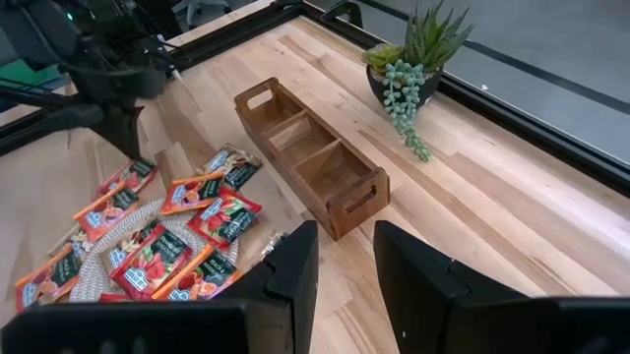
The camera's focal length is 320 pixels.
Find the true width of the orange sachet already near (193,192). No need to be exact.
Roughly 7 cm.
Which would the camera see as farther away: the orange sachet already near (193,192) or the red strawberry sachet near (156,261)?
The orange sachet already.
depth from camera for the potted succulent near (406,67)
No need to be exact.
Roughly 39 cm.
